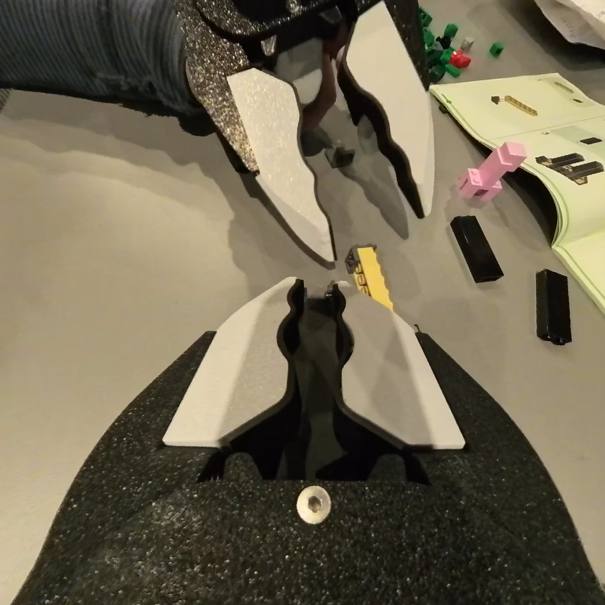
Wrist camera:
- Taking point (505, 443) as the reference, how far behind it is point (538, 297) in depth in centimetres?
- about 12.4 cm
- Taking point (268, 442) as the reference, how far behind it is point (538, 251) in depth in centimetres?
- about 13.3 cm
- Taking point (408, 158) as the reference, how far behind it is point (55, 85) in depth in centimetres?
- about 7.3 cm
